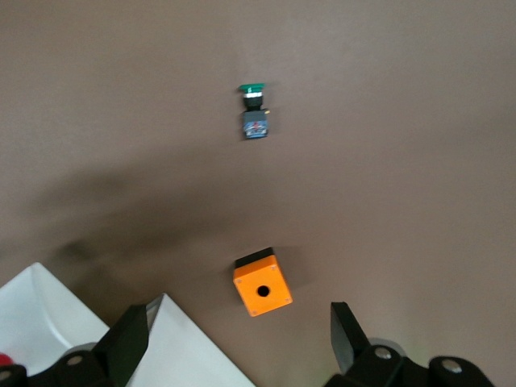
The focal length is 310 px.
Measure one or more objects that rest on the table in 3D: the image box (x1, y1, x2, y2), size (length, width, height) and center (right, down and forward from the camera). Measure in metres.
orange box: [233, 248, 293, 317]; [0.082, 0.075, 0.062]; [0.007, 0.145, 0.531] m

